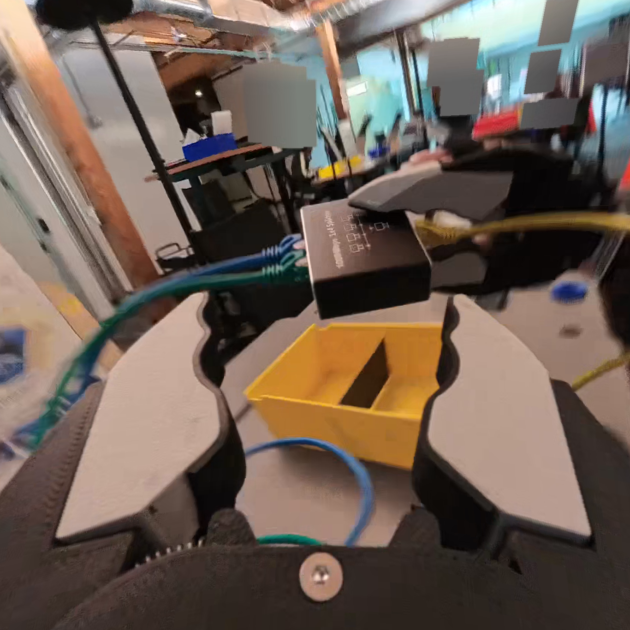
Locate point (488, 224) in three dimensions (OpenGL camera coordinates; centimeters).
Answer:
(10.3, 5.3, -21.3)

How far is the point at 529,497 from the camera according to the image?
61 millimetres

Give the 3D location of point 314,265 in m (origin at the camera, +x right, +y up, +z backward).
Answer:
(0.001, 0.027, -0.198)

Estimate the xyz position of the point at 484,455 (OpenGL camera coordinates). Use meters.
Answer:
(0.032, -0.026, -0.068)

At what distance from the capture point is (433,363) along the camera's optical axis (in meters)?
0.60

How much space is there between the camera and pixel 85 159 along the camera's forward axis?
2730 millimetres

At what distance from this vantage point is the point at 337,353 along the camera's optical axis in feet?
2.28

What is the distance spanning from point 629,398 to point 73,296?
755 mm

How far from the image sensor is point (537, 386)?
8.3 cm

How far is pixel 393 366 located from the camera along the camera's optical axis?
2.112ft

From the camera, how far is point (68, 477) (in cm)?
6.9

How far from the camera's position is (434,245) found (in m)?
0.24

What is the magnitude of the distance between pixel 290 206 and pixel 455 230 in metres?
3.34

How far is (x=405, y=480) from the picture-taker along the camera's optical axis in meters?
0.46

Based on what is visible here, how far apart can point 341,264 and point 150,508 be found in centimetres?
15.1

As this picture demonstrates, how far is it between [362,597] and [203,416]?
0.152 feet
